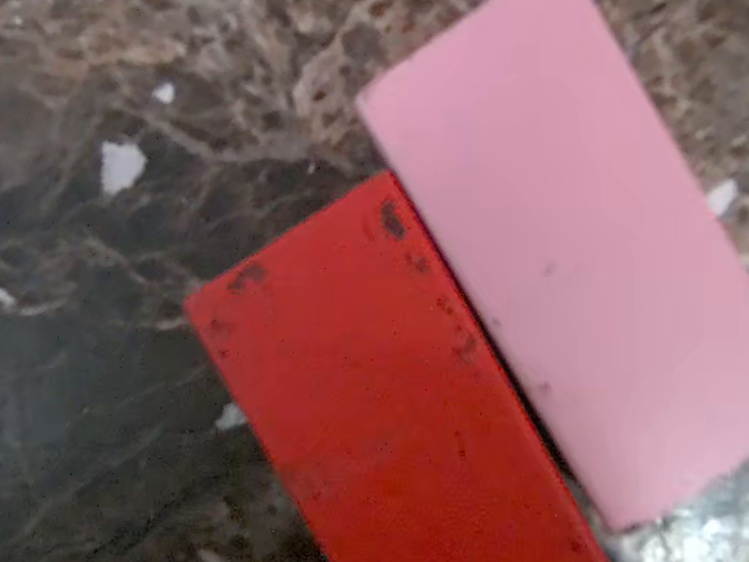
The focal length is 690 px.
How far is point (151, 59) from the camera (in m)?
0.096
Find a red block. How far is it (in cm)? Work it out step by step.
Location: (336, 326)
Opposite edges: (304, 515), (516, 394)
Span in pixels = √((516 - 304)² + (515 - 394)²) = 244 px
Physical span ≈ 2.9 cm
Depth = focal length · physical span / span in pixels = 690 · 2.9 / 244 = 8.2 cm
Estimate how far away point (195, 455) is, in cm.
10.0
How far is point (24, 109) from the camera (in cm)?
9.7
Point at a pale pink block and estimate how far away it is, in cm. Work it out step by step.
Location: (522, 136)
Opposite edges: (457, 24), (721, 474)
Span in pixels = √((721 - 457)² + (474 - 24)²) = 522 px
Physical span ≈ 5.9 cm
Depth = focal length · physical span / span in pixels = 690 · 5.9 / 522 = 7.8 cm
